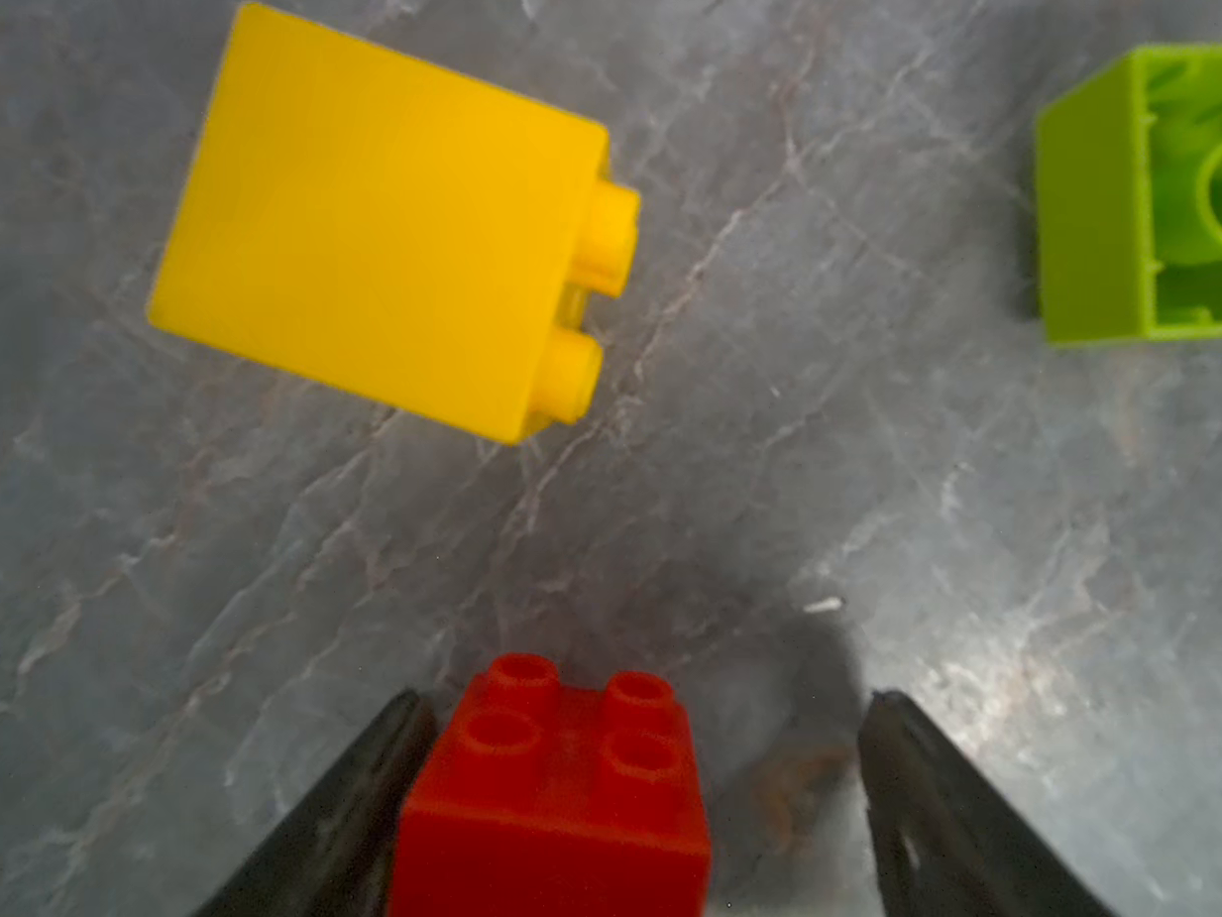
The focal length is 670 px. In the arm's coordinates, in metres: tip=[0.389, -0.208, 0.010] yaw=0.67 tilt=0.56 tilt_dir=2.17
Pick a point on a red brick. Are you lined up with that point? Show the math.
Red brick: pixel (548, 816)
Going straight down, the gripper lands at: (650, 752)
Offset right in the image ≈ -0.011 m
Offset up in the image ≈ 0.007 m, after correcting for the viewing angle (in raw pixels, the point is below the landing spot)
Image right, in the arm's axes = (cos(yaw), sin(yaw)) = (cos(0.67), sin(0.67)) = (0.784, 0.621)
Image up, in the arm's axes = (-sin(yaw), cos(yaw)) = (-0.621, 0.784)
Move = offset right · image right + offset up · image up = -0.011 · (0.784, 0.621) + 0.007 · (-0.621, 0.784) = (-0.013, -0.001) m
Target = tip + move = (0.389, -0.208) + (-0.013, -0.001) = (0.376, -0.209) m
Length of the move = √((-0.013)² + (-0.001)²) = 0.013 m
Lined up (within 0.02 m)? 0.013 < 0.02, so yes
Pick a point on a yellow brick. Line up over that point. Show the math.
Yellow brick: pixel (385, 221)
Going straight down, the gripper lands at: (650, 752)
Offset right in the image ≈ -0.027 m
Offset up in the image ≈ 0.062 m
Image right, in the arm's axes = (cos(yaw), sin(yaw)) = (cos(0.67), sin(0.67)) = (0.784, 0.621)
Image up, in the arm's axes = (-sin(yaw), cos(yaw)) = (-0.621, 0.784)
Move = offset right · image right + offset up · image up = -0.027 · (0.784, 0.621) + 0.062 · (-0.621, 0.784) = (-0.060, 0.032) m
Target = tip + move = (0.389, -0.208) + (-0.060, 0.032) = (0.329, -0.176) m
Length of the move = √((-0.060)² + 0.032²) = 0.068 m
Lined up before moving (within 0.02 m)? 0.068 ≥ 0.02, so no
